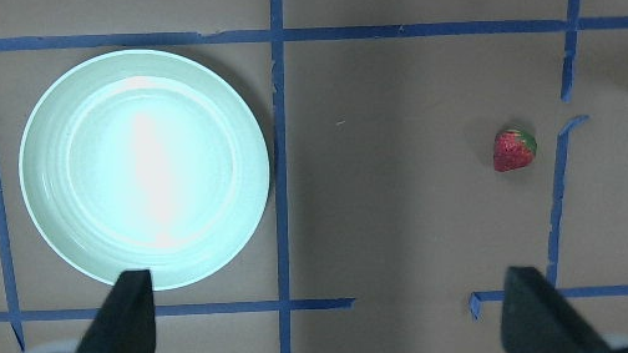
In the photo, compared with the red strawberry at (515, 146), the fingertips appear lower.
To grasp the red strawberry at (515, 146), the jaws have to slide right.
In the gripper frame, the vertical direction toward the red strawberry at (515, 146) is down.
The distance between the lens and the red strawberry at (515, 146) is 46.3 cm.
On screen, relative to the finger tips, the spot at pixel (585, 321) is lower.
